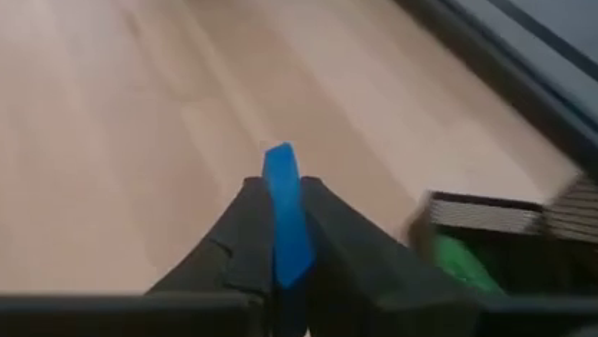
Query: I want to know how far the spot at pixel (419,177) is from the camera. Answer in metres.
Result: ~0.276 m
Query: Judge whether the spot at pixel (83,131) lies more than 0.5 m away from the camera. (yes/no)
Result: no
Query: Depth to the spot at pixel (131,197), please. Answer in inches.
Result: ~9.7 in
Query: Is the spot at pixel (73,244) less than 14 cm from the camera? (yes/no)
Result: no
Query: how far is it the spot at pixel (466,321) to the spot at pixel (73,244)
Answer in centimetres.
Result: ~22.7 cm
